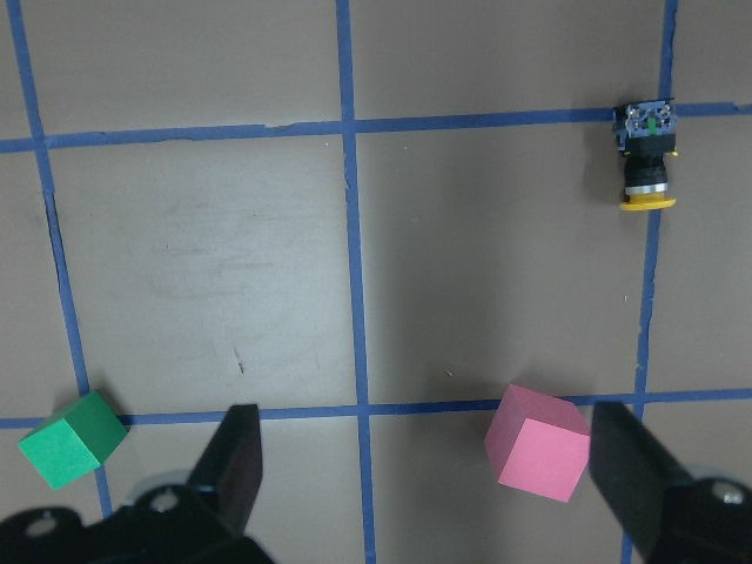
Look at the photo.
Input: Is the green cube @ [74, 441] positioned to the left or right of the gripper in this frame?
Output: Going by the photo, left.
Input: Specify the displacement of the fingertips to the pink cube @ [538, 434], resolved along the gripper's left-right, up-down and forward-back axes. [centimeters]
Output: It needs 9.7 centimeters right, 12.6 centimeters down and 23.1 centimeters forward.
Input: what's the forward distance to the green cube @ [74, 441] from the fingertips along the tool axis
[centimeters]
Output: The green cube @ [74, 441] is 23.3 centimeters ahead.
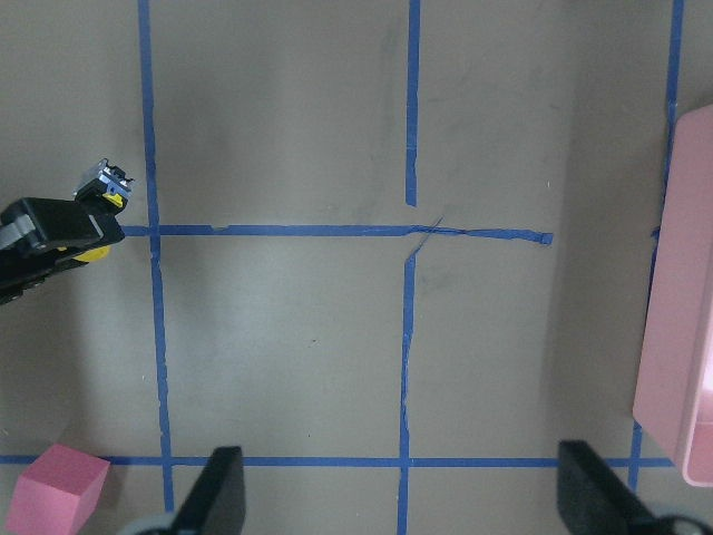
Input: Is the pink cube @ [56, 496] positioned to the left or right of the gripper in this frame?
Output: Going by the photo, left.
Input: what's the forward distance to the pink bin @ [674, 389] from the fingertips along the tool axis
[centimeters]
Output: The pink bin @ [674, 389] is 27.6 centimeters ahead.
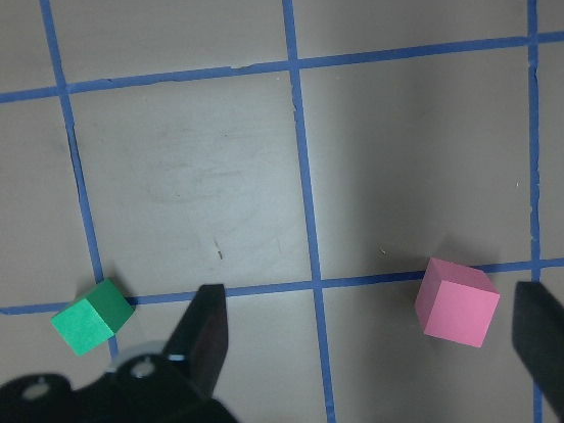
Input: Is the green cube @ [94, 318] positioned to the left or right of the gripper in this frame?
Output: Going by the photo, left.
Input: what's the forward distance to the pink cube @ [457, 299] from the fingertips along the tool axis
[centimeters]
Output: The pink cube @ [457, 299] is 27.6 centimeters ahead.
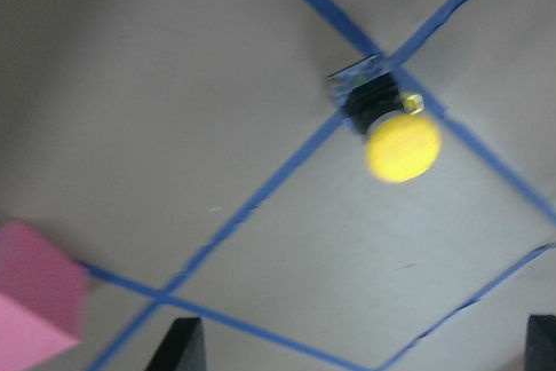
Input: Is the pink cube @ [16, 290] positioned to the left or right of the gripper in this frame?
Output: Going by the photo, left.
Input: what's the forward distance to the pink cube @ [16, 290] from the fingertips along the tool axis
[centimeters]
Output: The pink cube @ [16, 290] is 11.3 centimeters ahead.
